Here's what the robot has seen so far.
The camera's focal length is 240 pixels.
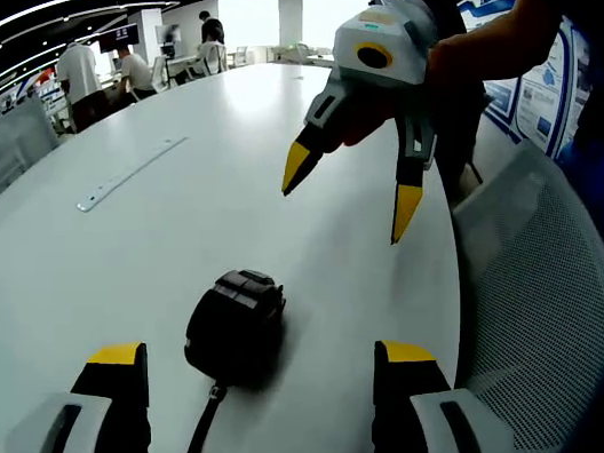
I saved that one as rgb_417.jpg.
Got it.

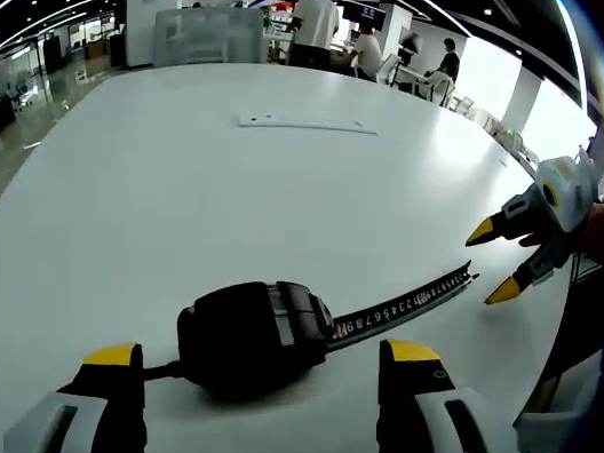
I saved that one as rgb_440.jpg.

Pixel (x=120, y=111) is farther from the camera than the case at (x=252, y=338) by 26.8cm.
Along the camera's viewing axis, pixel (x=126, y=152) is 26.8cm out.
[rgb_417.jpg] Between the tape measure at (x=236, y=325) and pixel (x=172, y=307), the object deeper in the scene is pixel (x=172, y=307).
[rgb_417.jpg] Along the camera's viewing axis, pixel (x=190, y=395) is 15.5cm out.
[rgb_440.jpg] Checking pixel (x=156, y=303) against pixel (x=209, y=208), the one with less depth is pixel (x=156, y=303).
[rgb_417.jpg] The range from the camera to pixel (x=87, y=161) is 42.6cm.
